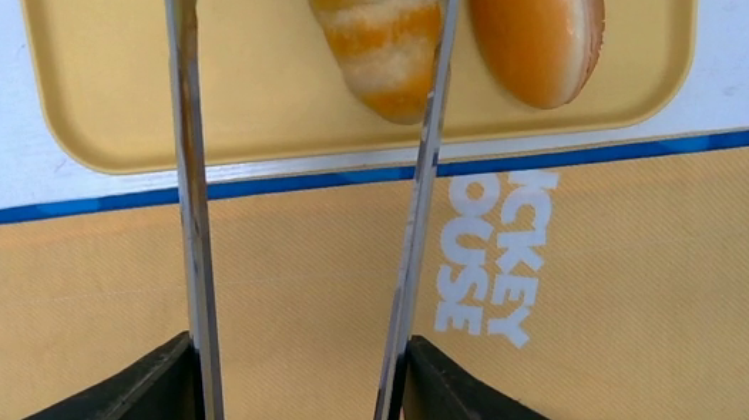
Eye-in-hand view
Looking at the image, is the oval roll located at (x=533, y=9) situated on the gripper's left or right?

Right.

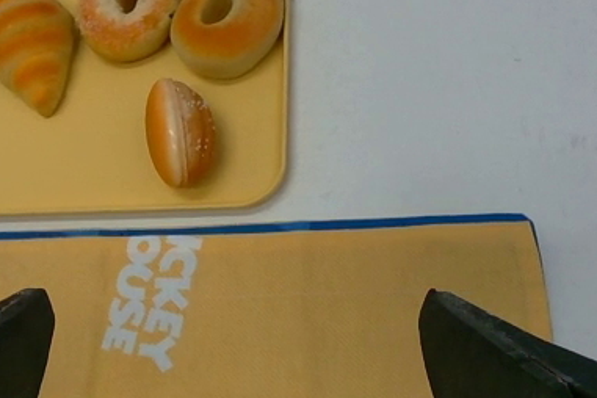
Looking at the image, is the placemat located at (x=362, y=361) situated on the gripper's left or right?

Right.

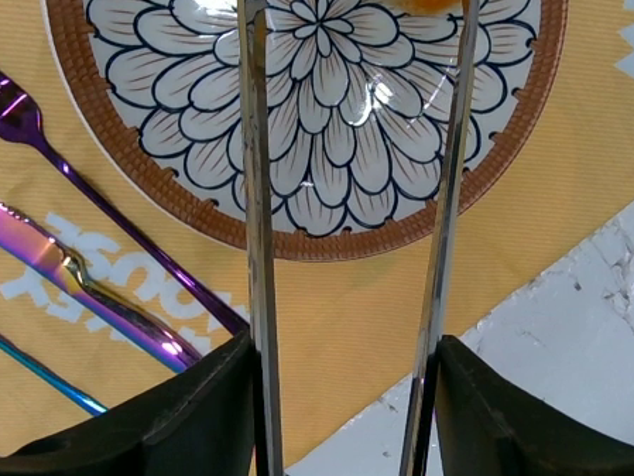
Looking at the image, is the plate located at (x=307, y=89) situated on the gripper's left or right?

Left.

